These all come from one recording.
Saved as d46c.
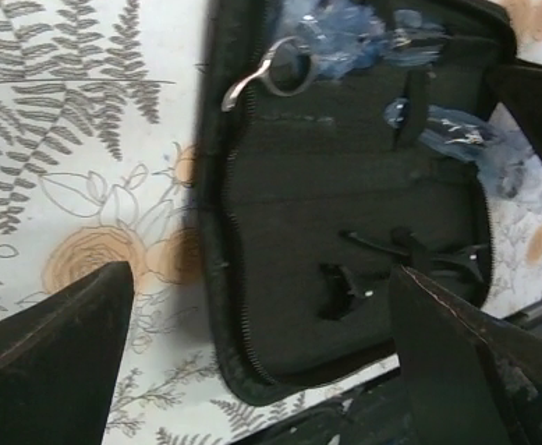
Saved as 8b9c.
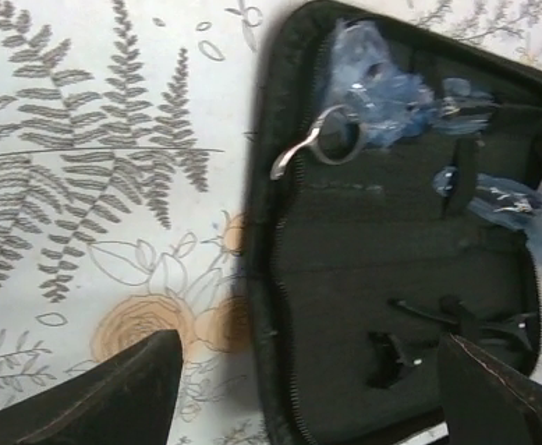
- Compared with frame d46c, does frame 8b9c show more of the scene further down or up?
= up
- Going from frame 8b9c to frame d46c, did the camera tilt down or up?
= down
